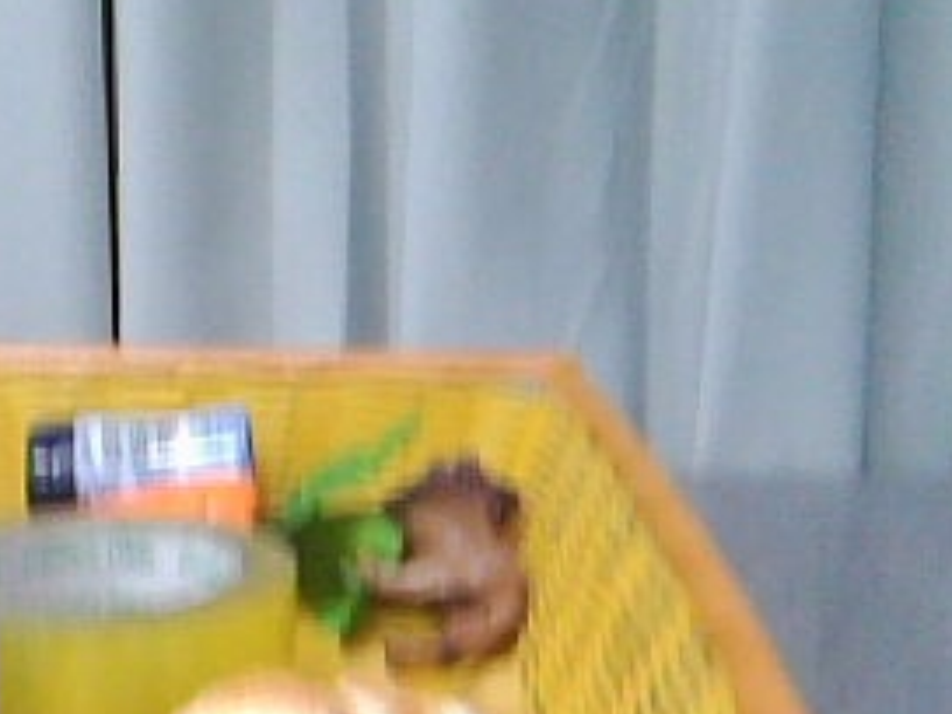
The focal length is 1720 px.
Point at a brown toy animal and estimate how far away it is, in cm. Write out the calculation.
Location: (460, 516)
Edges: (368, 569), (518, 556)
Apparent span = √((518 - 368)² + (569 - 556)²) = 151 px
Real span ≈ 4.8 cm
Distance from the camera = focal length × real span / apparent span = 1720 × 4.8 / 151 = 54.7 cm
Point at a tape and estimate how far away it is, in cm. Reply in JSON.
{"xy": [180, 603], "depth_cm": 44.3}
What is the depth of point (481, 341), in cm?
76.4
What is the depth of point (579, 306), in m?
0.77
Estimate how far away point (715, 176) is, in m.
0.74
